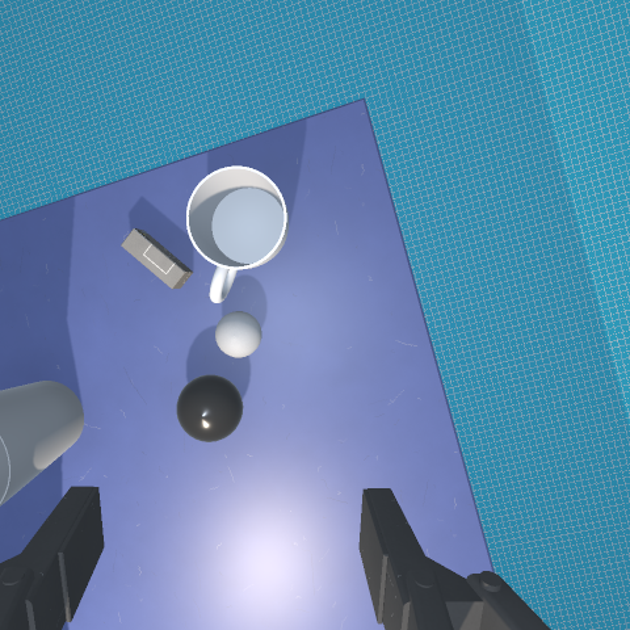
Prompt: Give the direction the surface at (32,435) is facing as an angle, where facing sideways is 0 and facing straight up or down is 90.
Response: 4°

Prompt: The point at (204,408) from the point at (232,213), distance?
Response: 6.7 inches

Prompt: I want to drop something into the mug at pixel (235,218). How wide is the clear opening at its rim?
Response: 2.9 inches

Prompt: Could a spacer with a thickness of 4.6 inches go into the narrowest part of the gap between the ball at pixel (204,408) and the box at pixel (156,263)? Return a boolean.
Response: false

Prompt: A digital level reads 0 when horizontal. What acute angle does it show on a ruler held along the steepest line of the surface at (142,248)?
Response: 1°

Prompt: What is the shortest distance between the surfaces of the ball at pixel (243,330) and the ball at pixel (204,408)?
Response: 0.8 inches

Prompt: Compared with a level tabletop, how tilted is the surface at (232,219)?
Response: 0°

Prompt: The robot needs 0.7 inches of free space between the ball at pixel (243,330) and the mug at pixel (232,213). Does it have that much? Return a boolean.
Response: false

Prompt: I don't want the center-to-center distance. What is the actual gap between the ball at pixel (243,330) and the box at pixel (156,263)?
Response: 1.9 inches

